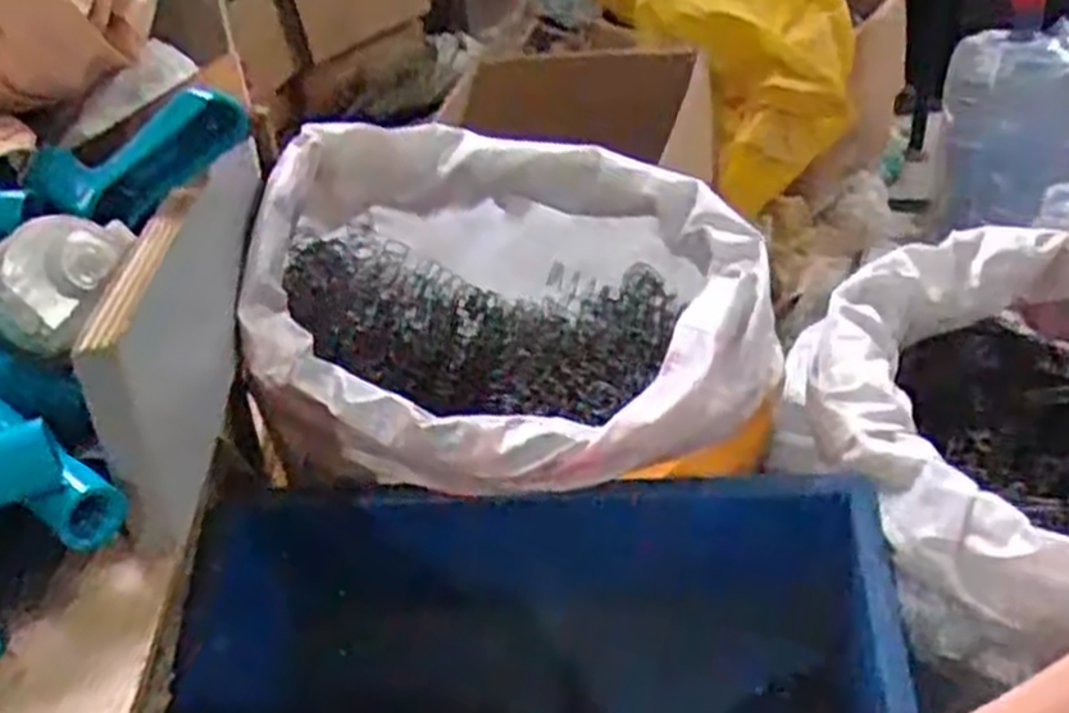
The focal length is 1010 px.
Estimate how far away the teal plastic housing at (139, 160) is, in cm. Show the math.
Edges: (23, 215), (250, 119)
Actual span ≈ 14.8 cm
Apparent span = sqrt((250 - 23)^2 + (215 - 119)^2) = 246 px
Depth = focal length * actual span / apparent span = 1010 * 14.8 / 246 = 60.8 cm
